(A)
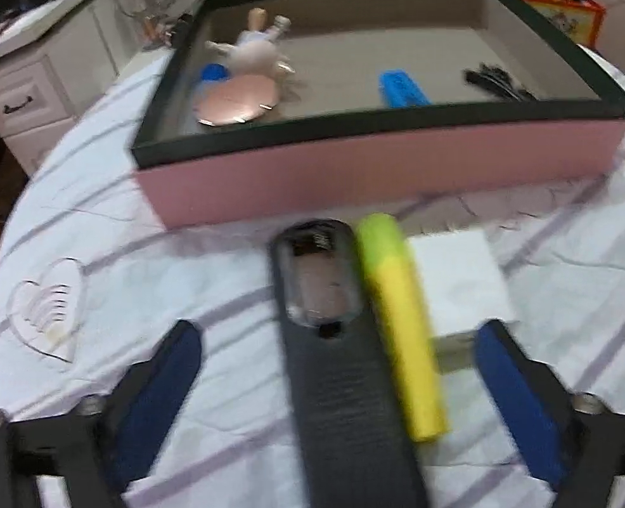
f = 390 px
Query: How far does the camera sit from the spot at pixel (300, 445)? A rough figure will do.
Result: 138 millimetres
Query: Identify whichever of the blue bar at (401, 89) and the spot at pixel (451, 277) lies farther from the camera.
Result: the blue bar at (401, 89)
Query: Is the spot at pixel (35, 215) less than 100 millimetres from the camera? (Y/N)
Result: N
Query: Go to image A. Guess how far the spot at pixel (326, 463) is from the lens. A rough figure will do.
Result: 130 millimetres
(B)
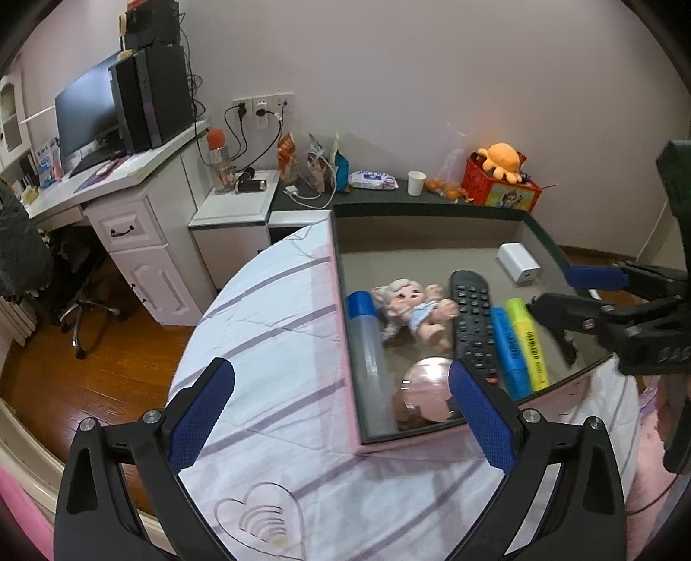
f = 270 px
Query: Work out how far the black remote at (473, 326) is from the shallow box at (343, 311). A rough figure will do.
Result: 126 millimetres
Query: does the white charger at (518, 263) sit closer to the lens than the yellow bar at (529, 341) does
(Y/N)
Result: N
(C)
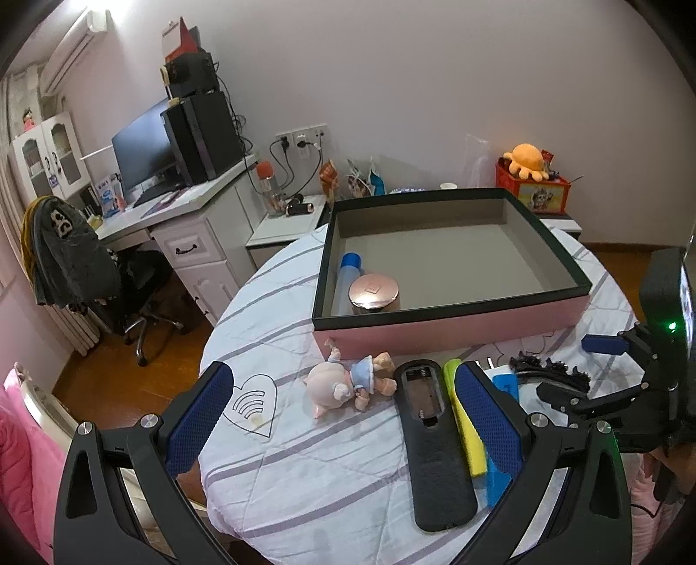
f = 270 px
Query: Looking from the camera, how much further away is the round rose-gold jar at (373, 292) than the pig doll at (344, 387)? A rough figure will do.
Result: 42 millimetres
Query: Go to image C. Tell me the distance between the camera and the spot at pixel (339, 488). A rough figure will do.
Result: 160 millimetres
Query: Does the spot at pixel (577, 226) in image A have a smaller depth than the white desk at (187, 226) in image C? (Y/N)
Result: Y
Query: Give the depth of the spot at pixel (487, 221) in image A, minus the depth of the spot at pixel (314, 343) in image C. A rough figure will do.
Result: -80 millimetres
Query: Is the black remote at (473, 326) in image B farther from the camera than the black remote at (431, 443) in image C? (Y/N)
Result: Y
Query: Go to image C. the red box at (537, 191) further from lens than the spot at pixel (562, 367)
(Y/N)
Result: Y
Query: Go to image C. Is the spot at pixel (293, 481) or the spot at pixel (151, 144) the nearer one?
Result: the spot at pixel (293, 481)
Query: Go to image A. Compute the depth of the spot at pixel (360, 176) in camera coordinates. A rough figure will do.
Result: 193 millimetres
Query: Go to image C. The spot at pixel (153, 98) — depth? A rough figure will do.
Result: 918 millimetres
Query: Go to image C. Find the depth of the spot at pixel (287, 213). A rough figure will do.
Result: 1151 millimetres
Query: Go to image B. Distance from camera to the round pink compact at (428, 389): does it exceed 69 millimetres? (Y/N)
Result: Y
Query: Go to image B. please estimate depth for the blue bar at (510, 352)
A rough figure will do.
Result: 202 millimetres
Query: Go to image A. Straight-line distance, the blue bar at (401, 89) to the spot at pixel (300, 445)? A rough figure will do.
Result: 219 millimetres
